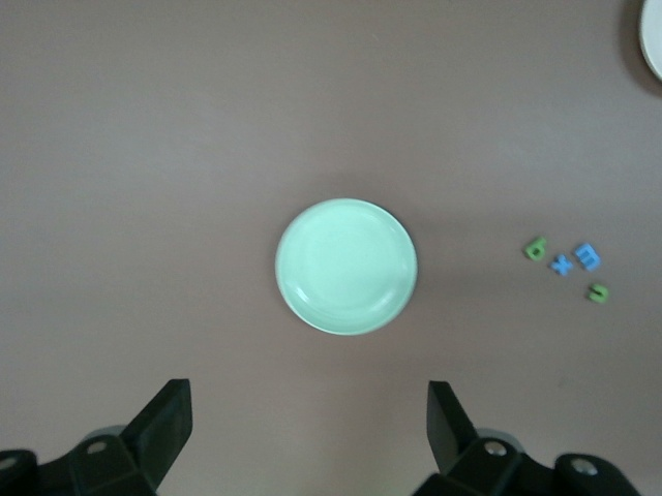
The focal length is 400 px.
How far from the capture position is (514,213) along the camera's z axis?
592 millimetres

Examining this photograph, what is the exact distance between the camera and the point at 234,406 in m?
0.637

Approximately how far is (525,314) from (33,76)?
0.792 meters

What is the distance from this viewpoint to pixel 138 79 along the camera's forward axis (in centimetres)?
55.2

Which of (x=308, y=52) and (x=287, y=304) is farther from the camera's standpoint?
(x=287, y=304)

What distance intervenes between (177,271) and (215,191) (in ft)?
0.439

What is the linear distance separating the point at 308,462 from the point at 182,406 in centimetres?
58.5

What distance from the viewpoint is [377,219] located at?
581mm

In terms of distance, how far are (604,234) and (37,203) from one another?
0.842 metres

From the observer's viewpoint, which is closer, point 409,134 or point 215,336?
point 409,134

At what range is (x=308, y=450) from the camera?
65.1 cm

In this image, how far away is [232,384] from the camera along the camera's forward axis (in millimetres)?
631

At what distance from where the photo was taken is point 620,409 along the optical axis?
0.647 meters

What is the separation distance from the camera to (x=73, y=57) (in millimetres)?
546

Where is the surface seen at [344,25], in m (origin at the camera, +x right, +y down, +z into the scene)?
(0.015, -0.311, 0.544)

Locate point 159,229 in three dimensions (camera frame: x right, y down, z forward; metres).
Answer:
(-0.257, -0.033, 0.589)

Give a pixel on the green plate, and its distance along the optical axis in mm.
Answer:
(347, 265), 597 mm

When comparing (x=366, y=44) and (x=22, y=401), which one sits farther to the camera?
(x=22, y=401)
